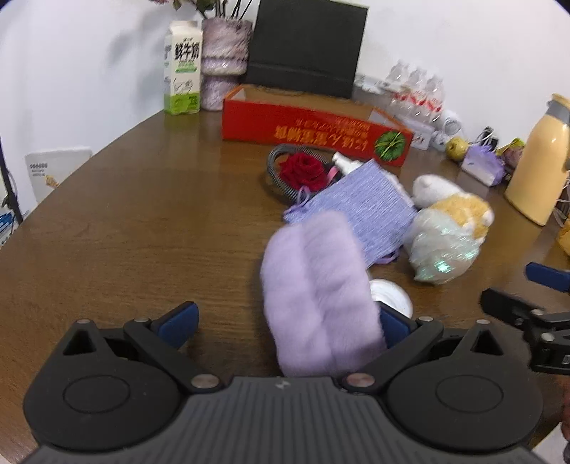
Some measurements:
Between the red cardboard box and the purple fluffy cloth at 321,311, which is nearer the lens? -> The purple fluffy cloth.
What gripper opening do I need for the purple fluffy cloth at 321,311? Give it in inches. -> 2.1in.
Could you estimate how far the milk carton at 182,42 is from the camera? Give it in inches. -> 17.1in.
